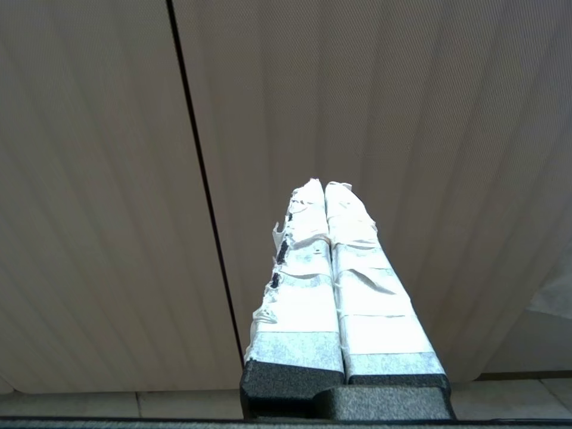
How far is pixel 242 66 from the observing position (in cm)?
30.3

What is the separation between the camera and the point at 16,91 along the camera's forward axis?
312mm

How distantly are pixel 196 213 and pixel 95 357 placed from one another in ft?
1.197

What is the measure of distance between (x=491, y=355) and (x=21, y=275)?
27.28 inches

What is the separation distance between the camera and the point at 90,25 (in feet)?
0.919

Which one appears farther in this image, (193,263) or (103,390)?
(103,390)

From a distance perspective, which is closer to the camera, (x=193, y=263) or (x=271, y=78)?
(x=271, y=78)

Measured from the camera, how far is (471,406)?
70.0 cm

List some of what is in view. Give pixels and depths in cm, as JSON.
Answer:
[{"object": "cabinet door", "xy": [89, 179], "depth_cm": 37.1}]

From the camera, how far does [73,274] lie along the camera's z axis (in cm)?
46.5

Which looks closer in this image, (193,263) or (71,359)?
(193,263)

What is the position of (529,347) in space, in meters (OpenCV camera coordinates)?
(0.403, 0.219, 0.630)

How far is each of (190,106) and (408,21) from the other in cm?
18.1

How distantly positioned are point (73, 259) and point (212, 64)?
0.291 meters

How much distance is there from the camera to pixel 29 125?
332 millimetres

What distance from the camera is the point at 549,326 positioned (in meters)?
0.588

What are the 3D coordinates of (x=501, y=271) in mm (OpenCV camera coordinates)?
(269, 71, 480)

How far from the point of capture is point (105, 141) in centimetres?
34.3
